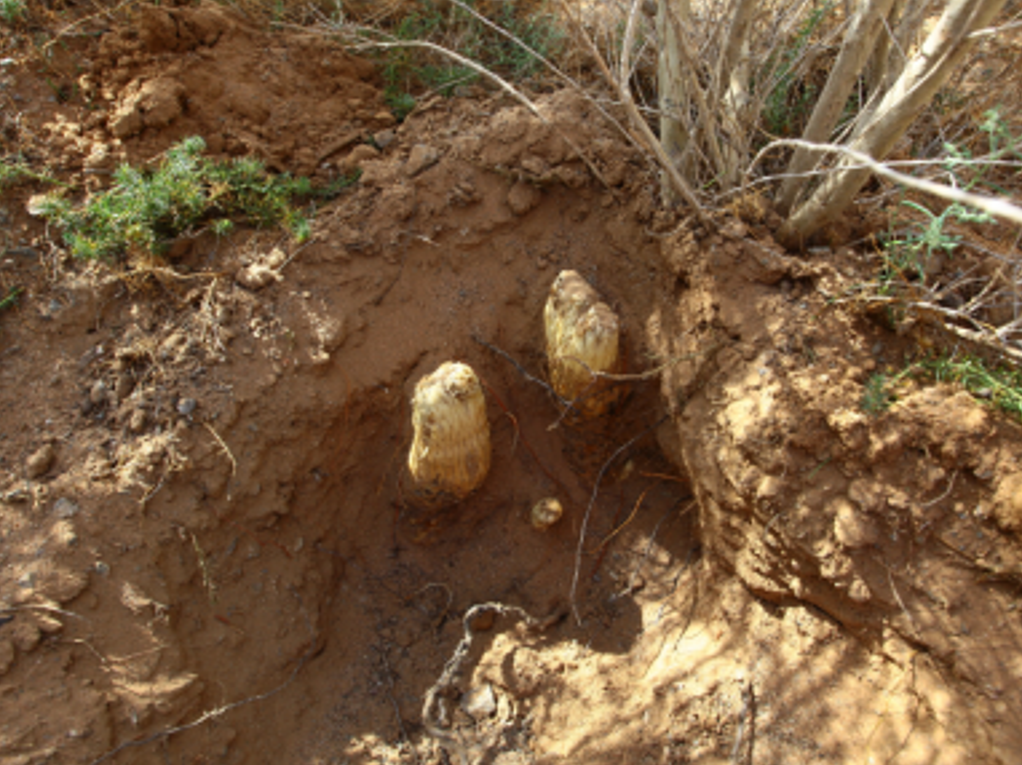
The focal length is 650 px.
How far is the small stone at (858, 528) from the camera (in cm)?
179.0
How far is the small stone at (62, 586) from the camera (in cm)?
190.4
